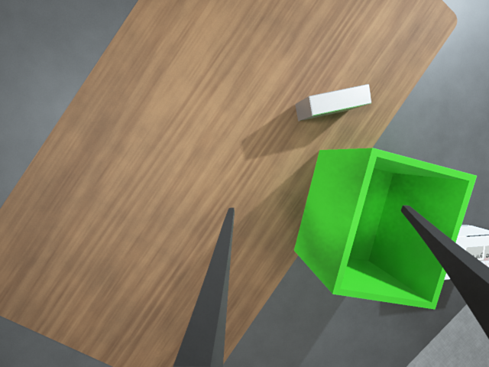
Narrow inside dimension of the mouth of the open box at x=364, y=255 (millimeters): 92 mm
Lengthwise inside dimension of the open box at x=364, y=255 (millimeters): 114 mm
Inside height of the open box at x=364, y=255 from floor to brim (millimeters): 89 mm
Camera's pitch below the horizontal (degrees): 79°
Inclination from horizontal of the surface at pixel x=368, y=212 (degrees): 0°
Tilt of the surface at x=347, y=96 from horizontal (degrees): 0°
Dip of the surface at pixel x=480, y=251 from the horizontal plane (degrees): 0°
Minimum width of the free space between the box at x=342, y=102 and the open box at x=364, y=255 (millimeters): 38 mm
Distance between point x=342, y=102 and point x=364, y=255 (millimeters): 190 mm
